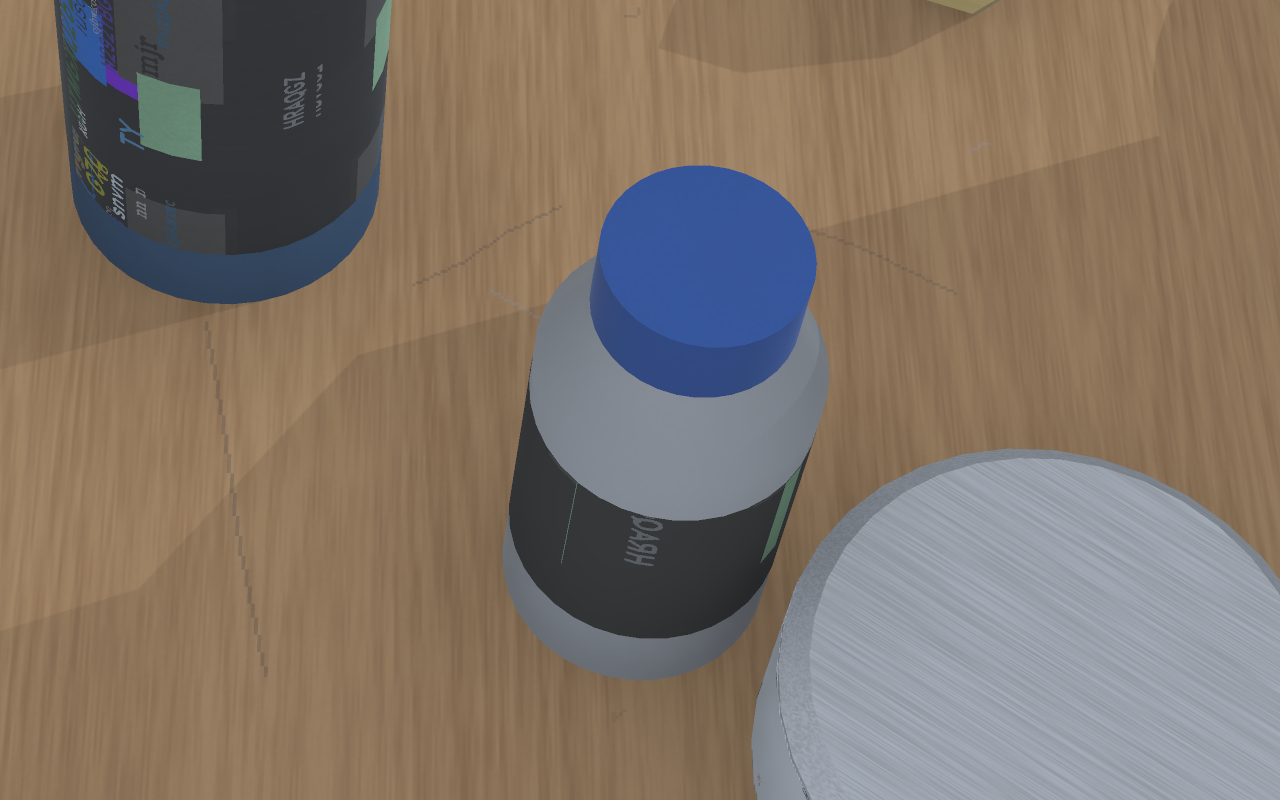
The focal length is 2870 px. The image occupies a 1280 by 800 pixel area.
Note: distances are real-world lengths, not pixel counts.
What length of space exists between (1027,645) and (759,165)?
120 mm

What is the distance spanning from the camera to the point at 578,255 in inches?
19.55

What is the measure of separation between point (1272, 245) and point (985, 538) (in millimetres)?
111

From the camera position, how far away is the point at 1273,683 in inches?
16.88

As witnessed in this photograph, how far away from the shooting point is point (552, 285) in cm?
49.3

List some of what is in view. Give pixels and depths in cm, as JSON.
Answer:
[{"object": "bottle", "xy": [666, 426], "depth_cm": 39.8}]

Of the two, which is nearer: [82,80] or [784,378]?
[784,378]

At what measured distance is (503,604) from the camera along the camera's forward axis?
0.460 m

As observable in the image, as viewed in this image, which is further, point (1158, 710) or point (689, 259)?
point (1158, 710)

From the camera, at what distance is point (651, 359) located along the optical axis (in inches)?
15.32

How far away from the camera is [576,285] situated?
409mm

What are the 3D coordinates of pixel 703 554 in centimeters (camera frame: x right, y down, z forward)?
(0.9, 2.3, 42.1)

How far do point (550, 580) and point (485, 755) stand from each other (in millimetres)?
30

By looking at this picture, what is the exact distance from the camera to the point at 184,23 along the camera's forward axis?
0.419 metres

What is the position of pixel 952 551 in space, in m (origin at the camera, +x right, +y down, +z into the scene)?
(0.047, 0.023, 0.434)

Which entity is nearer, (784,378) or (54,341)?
(784,378)

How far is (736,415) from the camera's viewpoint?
0.398 meters

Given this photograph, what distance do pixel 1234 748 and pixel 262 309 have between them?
17.6 centimetres
